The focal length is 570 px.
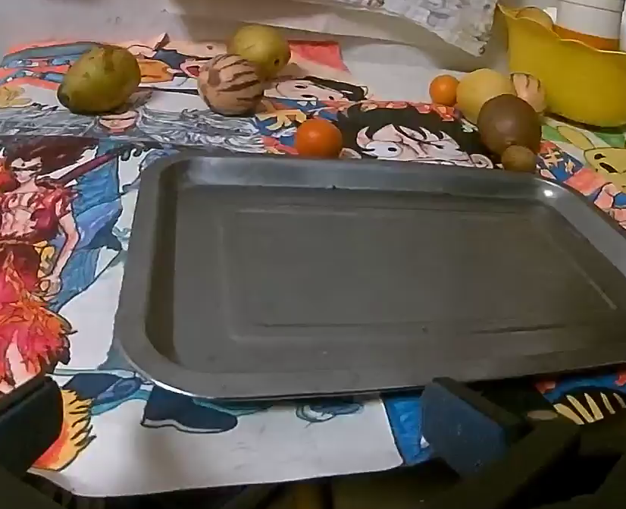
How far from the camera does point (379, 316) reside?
0.264 metres

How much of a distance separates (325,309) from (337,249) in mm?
53

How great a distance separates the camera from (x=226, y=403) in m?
0.199

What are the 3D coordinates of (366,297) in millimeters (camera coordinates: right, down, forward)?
(26, 21, 274)

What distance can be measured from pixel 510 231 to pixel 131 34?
1.506 feet

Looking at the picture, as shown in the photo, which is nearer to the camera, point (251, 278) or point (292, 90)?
point (251, 278)

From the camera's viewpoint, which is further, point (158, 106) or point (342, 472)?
point (158, 106)

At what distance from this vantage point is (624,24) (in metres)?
0.581

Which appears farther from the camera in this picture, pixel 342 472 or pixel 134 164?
pixel 134 164

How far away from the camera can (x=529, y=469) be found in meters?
0.079

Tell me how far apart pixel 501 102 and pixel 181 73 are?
1.001ft

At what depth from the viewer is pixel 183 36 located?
588mm

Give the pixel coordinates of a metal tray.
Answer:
(389, 365)

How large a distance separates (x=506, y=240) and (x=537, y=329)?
0.277 ft

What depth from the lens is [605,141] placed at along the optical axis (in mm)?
564

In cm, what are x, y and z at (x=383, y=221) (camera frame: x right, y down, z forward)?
(4.3, -1.9, 33.6)

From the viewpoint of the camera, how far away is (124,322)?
206 millimetres

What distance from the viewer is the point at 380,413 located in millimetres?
209
